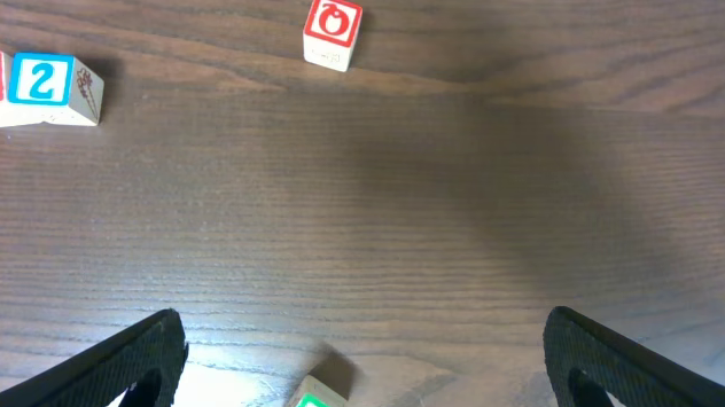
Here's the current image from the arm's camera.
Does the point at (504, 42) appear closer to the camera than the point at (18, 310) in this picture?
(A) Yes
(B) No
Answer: B
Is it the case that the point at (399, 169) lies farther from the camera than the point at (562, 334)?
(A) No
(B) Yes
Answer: B
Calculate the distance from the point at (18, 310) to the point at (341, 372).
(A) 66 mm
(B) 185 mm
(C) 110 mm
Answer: B
